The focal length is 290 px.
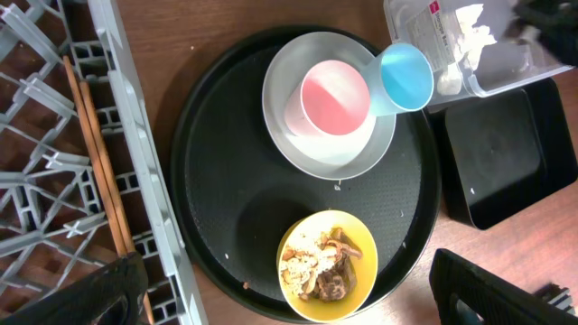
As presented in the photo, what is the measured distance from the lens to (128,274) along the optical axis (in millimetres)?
86

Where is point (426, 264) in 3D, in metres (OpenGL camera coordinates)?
(0.202, -0.150, -0.428)

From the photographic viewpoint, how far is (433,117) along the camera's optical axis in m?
0.42

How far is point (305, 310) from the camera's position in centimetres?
32.8

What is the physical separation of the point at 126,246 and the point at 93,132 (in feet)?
0.37

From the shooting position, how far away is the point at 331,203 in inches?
14.94

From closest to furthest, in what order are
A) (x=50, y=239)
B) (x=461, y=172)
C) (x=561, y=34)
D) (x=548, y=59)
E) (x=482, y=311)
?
(x=482, y=311)
(x=50, y=239)
(x=561, y=34)
(x=461, y=172)
(x=548, y=59)

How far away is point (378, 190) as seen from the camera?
1.329 feet

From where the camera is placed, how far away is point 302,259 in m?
0.34

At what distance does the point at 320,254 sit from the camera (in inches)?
13.85

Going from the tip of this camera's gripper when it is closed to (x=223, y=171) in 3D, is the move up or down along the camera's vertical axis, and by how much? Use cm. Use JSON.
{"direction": "up", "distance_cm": 2.4}

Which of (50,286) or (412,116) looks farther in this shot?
(412,116)

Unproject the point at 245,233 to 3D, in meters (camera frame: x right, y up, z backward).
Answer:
(-0.051, -0.081, -0.338)

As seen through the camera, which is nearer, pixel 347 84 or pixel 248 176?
pixel 347 84

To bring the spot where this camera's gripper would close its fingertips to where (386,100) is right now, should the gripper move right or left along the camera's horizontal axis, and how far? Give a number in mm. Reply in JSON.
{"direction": "right", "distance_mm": 107}

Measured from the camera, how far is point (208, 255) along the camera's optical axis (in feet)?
1.04

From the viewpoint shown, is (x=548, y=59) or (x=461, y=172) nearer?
(x=461, y=172)

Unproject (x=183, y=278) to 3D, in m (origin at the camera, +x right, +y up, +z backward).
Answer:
(-0.087, -0.095, -0.239)

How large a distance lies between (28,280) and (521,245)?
0.68m

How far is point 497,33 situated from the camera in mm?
509

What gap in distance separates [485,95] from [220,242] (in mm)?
354

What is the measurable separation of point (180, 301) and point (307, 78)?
8.77 inches

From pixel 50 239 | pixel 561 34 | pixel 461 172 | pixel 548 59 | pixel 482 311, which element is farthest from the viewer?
pixel 548 59

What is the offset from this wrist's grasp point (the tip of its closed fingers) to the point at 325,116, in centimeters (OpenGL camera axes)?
(3.7, 8.1, -19.8)

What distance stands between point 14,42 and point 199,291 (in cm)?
30.4

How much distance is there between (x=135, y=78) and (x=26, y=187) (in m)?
0.14

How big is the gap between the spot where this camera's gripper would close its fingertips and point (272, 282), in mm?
273
